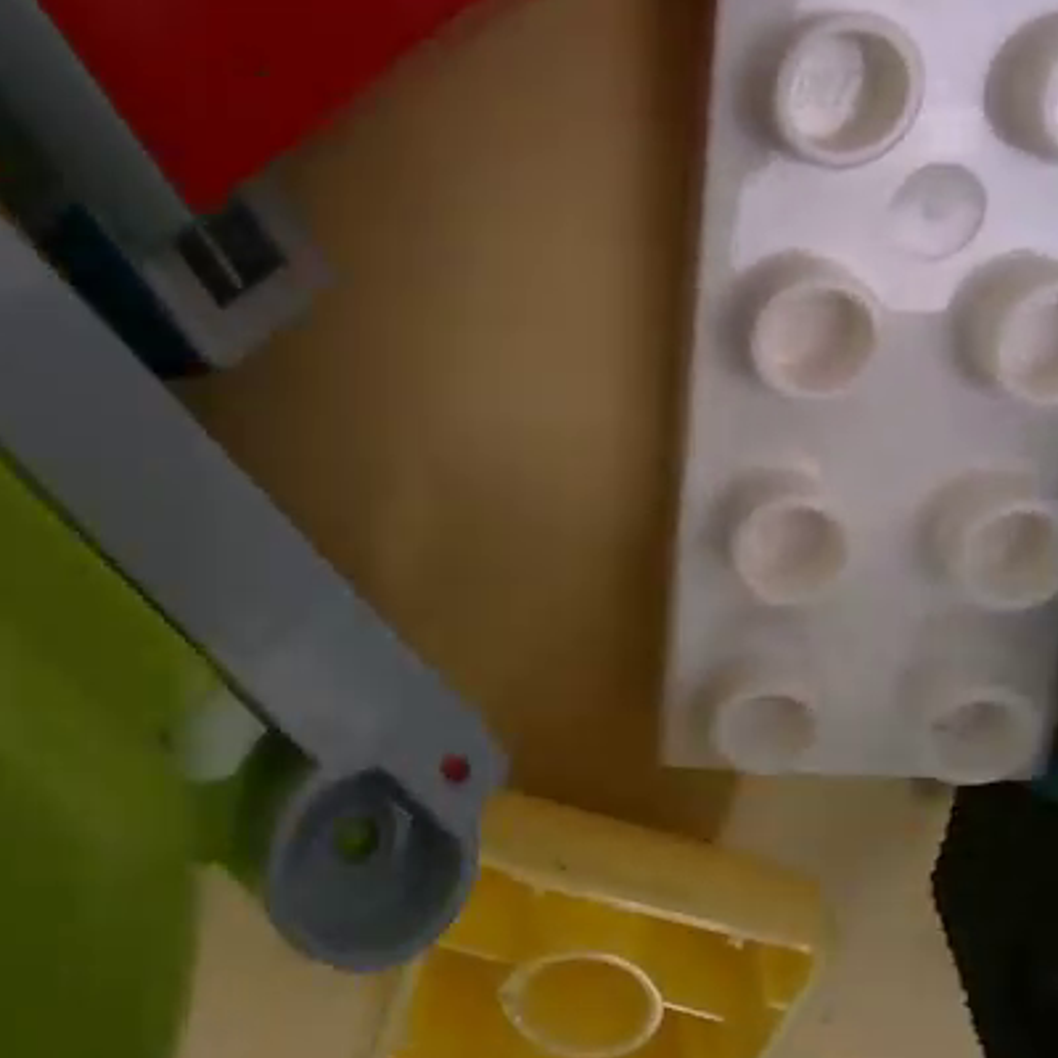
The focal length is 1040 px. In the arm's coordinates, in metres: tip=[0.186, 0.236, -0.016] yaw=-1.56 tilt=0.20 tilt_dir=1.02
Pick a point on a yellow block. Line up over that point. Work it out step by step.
Yellow block: at (609, 948)
Going straight down, the gripper lands at: (467, 842)
Error right in the picture ≈ 0.014 m
Error up in the picture ≈ -0.005 m
Picture right, in the arm's axes = (cos(yaw), sin(yaw)) = (cos(-1.56), sin(-1.56)) = (0.011, -1.000)
Picture up, in the arm's axes = (-sin(yaw), cos(yaw)) = (1.000, 0.011)
Move = error right * picture right + error up * picture up = 0.014 * (0.011, -1.000) + (-0.005) * (1.000, 0.011) = (-0.005, -0.014) m
New position = tip + move = (0.186, 0.236) + (-0.005, -0.014) = (0.181, 0.222) m
Length of the move = sqrt((-0.005)^2 + (-0.014)^2) = 0.015 m
Lined up already (within 0.02 m)? 0.015 < 0.02, so yes
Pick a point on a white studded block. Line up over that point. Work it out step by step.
White studded block: at (916, 326)
Going straight down, the gripper lands at: (467, 842)
Error right in the picture ≈ 0.034 m
Error up in the picture ≈ 0.049 m
Picture right, in the arm's axes = (cos(yaw), sin(yaw)) = (cos(-1.56), sin(-1.56)) = (0.011, -1.000)
Picture up, in the arm's axes = (-sin(yaw), cos(yaw)) = (1.000, 0.011)
Move = error right * picture right + error up * picture up = 0.034 * (0.011, -1.000) + 0.049 * (1.000, 0.011) = (0.049, -0.033) m
New position = tip + move = (0.186, 0.236) + (0.049, -0.033) = (0.235, 0.203) m
Length of the move = sqrt(0.049^2 + (-0.033)^2) = 0.059 m
Lined up already (within 0.02 m)? 0.059 >= 0.02, so no
